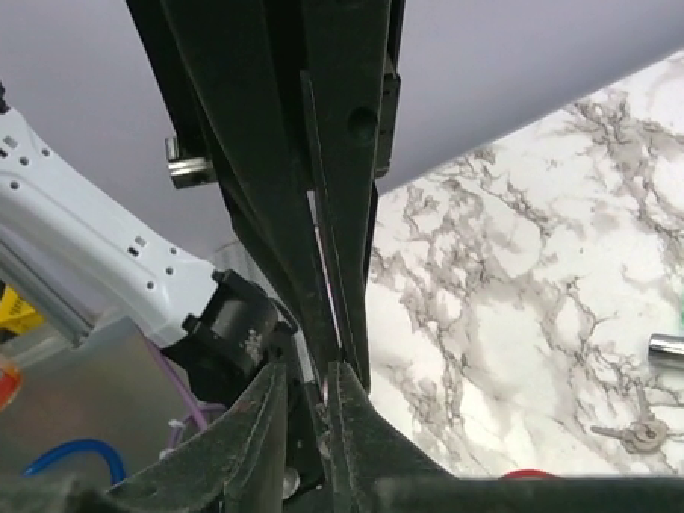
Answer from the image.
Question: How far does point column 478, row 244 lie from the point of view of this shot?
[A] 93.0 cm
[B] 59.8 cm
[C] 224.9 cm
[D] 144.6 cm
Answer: [B]

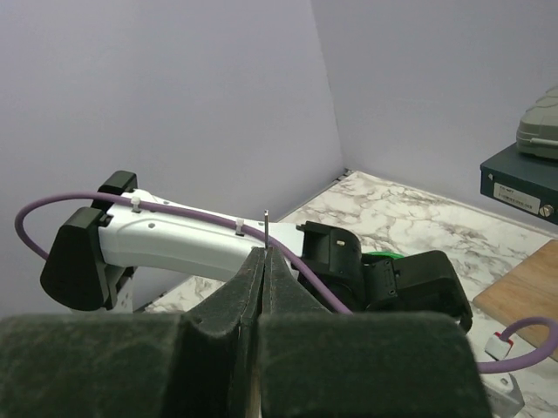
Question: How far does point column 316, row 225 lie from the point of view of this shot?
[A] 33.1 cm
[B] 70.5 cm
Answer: [A]

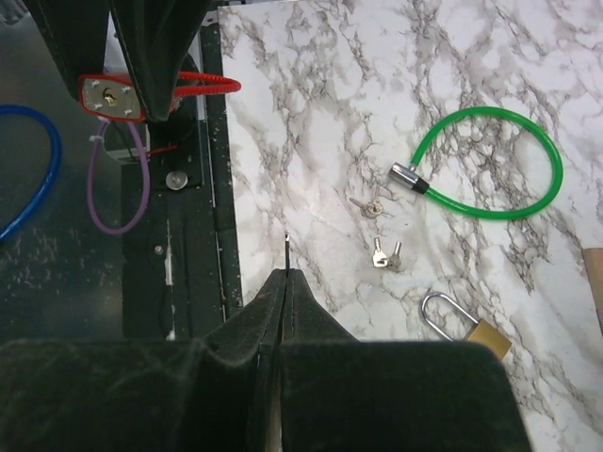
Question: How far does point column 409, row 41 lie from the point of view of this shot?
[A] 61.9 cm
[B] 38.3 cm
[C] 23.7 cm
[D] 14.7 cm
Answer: [A]

